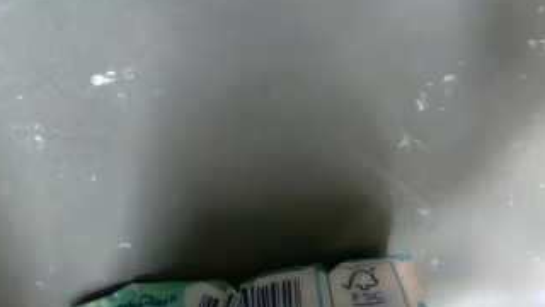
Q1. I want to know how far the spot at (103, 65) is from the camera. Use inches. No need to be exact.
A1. Its depth is about 3 inches.

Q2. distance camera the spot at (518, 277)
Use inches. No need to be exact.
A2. That's 4 inches.

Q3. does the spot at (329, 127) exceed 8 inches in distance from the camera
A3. no

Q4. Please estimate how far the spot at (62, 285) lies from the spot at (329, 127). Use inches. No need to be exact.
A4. About 2 inches.

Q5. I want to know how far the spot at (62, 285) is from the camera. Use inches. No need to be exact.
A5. I'd estimate 3 inches.

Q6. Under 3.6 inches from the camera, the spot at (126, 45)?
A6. yes

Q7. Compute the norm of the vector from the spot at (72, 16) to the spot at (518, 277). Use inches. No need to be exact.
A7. Straight line: 3 inches.

